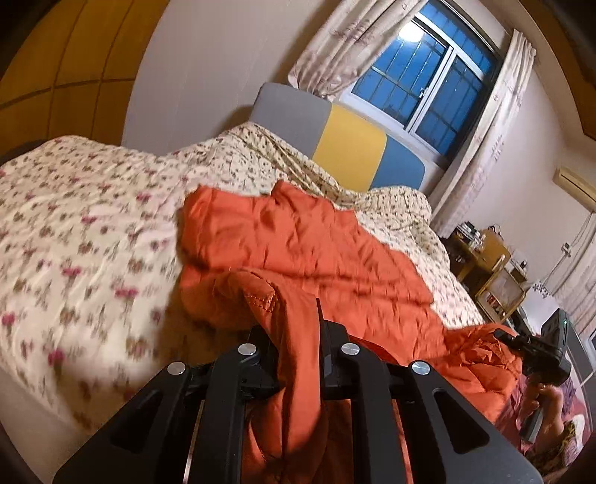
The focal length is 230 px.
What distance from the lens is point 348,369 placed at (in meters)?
0.073

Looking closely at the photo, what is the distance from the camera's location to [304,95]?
3.407ft

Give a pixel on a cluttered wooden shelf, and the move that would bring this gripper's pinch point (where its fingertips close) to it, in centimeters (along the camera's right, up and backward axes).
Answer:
(488,268), offset (166.3, -13.1, -136.6)

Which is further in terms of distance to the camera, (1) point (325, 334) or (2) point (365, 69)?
(2) point (365, 69)

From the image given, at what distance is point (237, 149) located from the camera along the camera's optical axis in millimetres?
846

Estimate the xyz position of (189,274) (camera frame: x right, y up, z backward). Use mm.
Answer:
(-129, -30, -251)

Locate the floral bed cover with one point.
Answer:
(75,223)

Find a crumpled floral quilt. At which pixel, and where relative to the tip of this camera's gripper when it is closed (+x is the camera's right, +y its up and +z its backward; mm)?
(391,209), offset (577, 285, -1194)

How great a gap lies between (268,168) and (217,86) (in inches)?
29.16

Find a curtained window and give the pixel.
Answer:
(428, 78)

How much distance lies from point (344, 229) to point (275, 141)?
0.768 metres

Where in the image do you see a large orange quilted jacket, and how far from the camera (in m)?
(298, 246), 0.342 m

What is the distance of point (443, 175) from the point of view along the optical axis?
1.552 metres

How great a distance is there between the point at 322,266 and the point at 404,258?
1.038 feet

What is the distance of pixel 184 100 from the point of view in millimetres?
1157

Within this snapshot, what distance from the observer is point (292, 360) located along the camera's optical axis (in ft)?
0.234

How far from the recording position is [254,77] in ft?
3.693

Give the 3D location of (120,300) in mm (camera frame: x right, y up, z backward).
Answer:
(-201, -58, -198)

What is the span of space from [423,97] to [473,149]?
0.544 m

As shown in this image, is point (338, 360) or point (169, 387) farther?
point (338, 360)

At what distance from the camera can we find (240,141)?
3.073ft

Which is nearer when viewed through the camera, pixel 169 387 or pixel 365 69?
pixel 169 387
